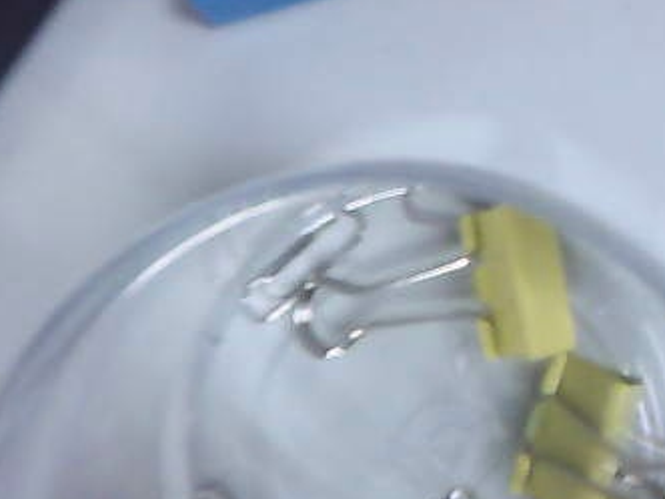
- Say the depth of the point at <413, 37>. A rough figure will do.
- Approx. 17 cm
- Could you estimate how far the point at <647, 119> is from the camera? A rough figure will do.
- Approx. 15 cm
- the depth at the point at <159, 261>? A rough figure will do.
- Approx. 18 cm
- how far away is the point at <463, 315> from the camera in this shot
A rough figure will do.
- Approx. 16 cm
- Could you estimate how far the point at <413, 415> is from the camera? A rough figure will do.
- Approx. 17 cm
